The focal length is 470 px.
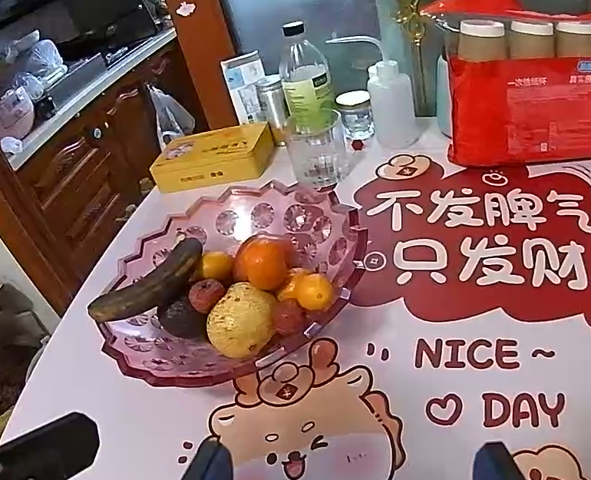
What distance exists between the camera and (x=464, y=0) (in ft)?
1.664

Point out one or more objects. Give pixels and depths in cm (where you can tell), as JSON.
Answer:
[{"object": "pink glass fruit bowl", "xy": [137, 354]}, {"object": "spotted yellow pear", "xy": [240, 321], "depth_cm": 39.7}, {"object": "blackened banana", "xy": [146, 281], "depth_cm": 41.9}]

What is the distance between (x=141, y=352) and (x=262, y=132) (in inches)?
16.37

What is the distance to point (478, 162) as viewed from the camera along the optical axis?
58.6 cm

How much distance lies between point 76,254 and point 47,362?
106.3 cm

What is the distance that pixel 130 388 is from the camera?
45.0cm

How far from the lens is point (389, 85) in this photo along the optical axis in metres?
0.630

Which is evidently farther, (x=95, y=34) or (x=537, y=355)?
(x=95, y=34)

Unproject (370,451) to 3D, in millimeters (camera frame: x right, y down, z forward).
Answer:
(57, 163, 335)

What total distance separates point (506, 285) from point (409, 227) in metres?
0.140

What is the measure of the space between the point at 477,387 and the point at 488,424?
3.6cm

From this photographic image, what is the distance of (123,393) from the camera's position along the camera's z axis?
1.468ft

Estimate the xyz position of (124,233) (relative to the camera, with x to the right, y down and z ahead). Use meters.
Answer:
(-0.265, -0.018, 0.698)

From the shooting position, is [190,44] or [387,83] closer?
[387,83]

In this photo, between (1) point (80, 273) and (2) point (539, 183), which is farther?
(1) point (80, 273)

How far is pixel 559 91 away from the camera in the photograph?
1.670 feet

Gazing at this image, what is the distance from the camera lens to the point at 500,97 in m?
0.524

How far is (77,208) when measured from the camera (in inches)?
59.41
